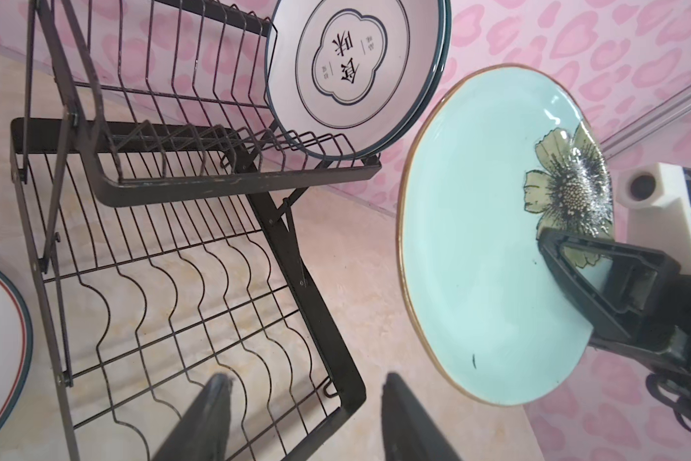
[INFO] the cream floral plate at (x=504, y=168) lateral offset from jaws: Right: 135 mm
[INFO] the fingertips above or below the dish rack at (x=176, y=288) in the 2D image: Below
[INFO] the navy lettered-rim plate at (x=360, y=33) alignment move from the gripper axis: Right: 54 mm, then up: 81 mm
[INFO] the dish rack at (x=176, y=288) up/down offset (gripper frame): Down: 181 mm
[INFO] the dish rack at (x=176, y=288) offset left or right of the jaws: Left: 157 mm
